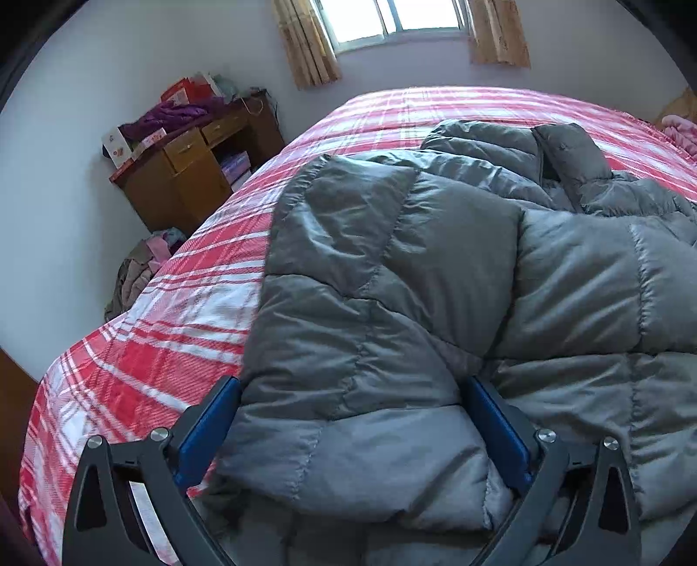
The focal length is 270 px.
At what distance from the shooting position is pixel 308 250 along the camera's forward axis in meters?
0.113

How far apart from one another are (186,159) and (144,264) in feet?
1.892

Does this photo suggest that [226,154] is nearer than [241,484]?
No

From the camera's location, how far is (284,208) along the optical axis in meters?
0.134

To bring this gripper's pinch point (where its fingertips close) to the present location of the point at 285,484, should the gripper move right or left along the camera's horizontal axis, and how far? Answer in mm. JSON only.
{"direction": "left", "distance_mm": 20}

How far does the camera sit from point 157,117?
0.898 meters

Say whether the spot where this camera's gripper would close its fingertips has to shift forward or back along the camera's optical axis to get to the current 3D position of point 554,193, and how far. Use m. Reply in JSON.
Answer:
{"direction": "forward", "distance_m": 0.027}

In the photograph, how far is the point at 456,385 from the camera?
3.75 inches

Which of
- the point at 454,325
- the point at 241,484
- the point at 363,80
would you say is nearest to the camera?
the point at 241,484

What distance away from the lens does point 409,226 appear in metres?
0.111

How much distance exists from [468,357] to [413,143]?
31.5 cm

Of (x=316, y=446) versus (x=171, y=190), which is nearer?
(x=316, y=446)

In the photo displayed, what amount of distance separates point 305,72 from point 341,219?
1.943 m

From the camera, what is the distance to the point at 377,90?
1.427m

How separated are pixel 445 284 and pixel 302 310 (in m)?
0.056

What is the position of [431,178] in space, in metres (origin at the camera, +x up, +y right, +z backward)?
(0.063, 0.043, -0.127)

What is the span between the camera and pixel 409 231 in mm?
110

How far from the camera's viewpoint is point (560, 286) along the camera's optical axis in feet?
0.275

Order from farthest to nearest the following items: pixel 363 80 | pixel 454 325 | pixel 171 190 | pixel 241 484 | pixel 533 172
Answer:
pixel 363 80
pixel 171 190
pixel 533 172
pixel 454 325
pixel 241 484

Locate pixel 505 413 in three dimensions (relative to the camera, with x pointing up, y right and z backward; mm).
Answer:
(-38, 52, -73)

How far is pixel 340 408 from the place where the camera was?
0.083m

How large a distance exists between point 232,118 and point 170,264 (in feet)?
5.150

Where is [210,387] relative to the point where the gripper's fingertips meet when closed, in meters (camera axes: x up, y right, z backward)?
(-0.018, -0.083, -0.007)

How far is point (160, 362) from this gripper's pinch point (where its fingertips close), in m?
0.151

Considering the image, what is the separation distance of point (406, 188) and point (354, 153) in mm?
252

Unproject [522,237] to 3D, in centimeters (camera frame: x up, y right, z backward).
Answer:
(2.9, 8.0, -10.5)

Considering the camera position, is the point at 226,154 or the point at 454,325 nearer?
the point at 454,325
